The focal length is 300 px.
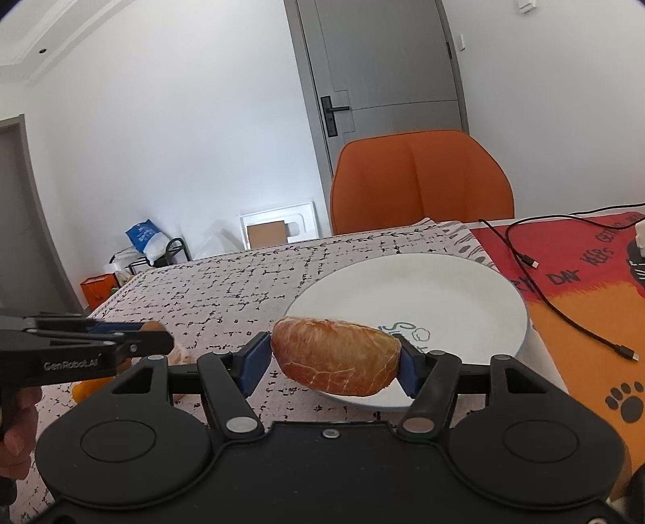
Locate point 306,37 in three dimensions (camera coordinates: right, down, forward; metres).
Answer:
(-0.134, -1.277, 1.316)

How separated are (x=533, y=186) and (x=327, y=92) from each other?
1.147 meters

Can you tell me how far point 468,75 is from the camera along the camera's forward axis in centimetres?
123.9

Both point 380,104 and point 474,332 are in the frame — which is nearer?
point 474,332

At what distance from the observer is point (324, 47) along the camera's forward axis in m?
1.340

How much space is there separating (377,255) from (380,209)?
1.092ft

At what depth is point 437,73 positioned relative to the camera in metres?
1.353

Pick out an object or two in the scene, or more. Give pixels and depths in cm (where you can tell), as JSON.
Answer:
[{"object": "peeled orange chunk", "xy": [337, 361], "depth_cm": 11.3}, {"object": "white plate", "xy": [444, 294], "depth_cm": 28.4}, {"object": "black cable", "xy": [564, 315]}]

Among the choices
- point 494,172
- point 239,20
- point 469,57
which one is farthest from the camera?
point 239,20

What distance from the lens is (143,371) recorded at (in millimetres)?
75

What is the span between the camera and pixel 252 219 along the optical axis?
179.6 cm

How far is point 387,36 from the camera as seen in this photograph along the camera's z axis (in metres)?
1.286

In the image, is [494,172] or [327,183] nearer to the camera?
[494,172]

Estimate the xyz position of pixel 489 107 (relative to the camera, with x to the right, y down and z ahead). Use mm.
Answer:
(745, -751, 1128)

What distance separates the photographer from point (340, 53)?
1.353m

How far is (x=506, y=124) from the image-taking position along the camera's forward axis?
1.031 metres

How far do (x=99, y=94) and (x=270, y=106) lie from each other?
1.412 metres

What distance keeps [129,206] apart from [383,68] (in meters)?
1.939
